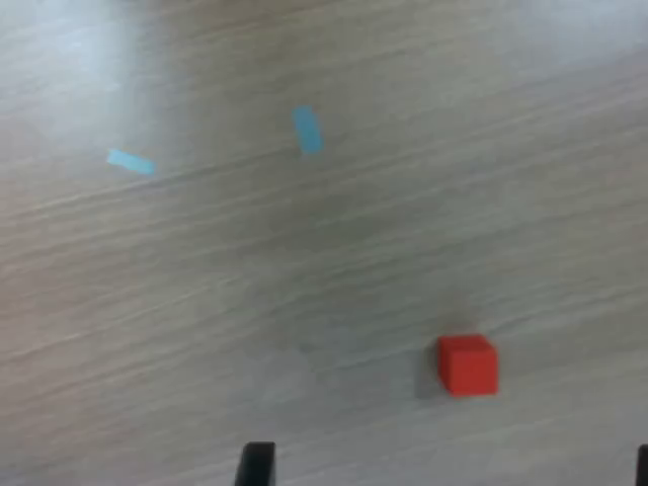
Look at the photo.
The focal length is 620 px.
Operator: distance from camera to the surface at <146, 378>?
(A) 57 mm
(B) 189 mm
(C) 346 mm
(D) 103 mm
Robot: C
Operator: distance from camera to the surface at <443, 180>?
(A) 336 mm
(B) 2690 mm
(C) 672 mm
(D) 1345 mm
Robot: A
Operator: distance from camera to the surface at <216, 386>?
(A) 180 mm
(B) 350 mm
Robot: B
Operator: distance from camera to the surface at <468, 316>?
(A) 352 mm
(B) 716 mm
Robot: A
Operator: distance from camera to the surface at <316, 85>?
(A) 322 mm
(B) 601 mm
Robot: A
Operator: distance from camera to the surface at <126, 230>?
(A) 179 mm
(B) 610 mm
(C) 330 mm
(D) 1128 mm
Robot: C
